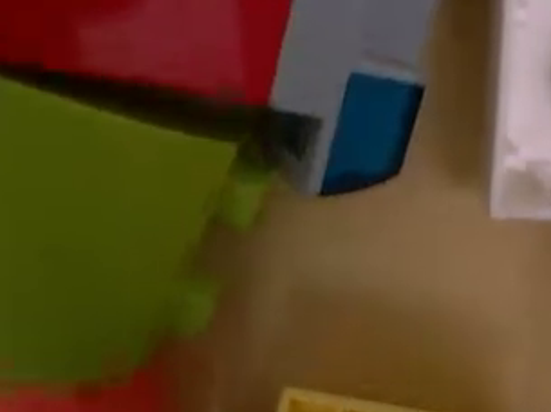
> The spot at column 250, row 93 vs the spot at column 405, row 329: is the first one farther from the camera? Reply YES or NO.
NO.
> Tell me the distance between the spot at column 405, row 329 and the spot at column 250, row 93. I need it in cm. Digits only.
4
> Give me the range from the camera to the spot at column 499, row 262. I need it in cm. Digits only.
9
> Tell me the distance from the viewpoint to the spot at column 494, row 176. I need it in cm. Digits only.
8
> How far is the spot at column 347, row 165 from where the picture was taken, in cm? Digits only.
8
